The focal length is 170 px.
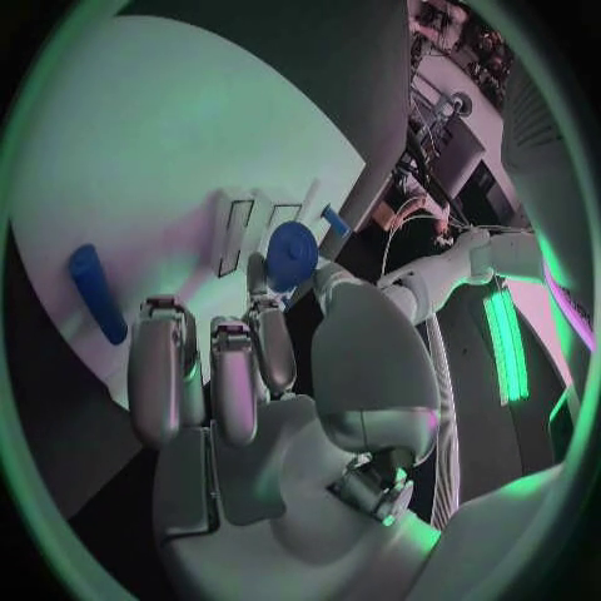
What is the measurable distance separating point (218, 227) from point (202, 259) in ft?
0.082

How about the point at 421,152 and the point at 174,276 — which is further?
the point at 421,152

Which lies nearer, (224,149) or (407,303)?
(224,149)

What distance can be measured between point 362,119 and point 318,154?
3.39 inches

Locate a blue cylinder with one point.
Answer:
(94, 291)

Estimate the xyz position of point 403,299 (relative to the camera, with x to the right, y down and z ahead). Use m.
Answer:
(0.217, 0.000, 0.299)

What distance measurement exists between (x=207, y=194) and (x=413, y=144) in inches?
29.37

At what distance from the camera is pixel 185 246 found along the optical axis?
0.093m

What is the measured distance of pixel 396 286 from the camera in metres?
0.320

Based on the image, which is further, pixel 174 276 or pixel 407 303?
pixel 407 303

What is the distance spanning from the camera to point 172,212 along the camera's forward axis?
0.072 meters

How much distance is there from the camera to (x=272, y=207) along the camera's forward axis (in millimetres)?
115

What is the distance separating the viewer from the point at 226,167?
0.269ft

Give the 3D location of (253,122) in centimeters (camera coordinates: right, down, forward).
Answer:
(-2.4, -8.2, 7.5)

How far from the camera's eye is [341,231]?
0.225m

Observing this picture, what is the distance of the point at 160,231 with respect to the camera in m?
0.072

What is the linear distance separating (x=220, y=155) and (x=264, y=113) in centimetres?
3.4

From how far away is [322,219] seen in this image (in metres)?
0.251
